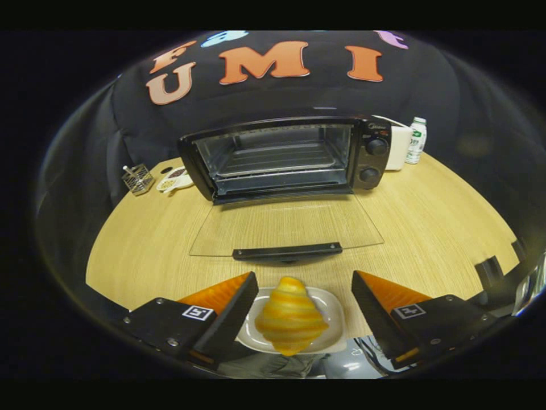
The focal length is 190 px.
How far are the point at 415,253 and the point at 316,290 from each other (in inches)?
7.81

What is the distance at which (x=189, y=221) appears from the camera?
1.308 feet

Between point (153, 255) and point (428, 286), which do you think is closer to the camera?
point (428, 286)

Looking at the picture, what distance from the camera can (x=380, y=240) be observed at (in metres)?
0.288

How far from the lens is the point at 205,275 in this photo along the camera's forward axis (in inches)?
11.19

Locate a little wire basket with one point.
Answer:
[138,178]

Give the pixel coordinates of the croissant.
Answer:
[290, 322]

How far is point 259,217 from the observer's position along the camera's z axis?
0.378m

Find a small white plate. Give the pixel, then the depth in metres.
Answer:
(334, 310), 0.196 metres

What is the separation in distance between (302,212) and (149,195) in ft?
1.677

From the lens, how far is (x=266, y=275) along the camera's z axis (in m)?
0.273

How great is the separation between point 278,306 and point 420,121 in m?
0.696

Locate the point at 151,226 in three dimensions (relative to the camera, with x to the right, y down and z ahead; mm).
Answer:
(-319, 57, 405)

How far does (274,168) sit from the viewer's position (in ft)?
1.293

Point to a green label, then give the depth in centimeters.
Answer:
[418,134], 42.5 centimeters

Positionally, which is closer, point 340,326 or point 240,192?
point 340,326

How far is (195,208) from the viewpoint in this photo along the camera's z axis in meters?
0.434

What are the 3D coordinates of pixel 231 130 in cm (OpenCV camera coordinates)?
(-7.3, -14.1, 28.5)

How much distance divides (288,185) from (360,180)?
0.151m

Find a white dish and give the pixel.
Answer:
(174,180)

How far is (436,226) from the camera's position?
284mm

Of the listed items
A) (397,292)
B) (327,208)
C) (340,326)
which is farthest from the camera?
(327,208)

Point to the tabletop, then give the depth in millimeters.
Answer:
(437, 228), 280 millimeters
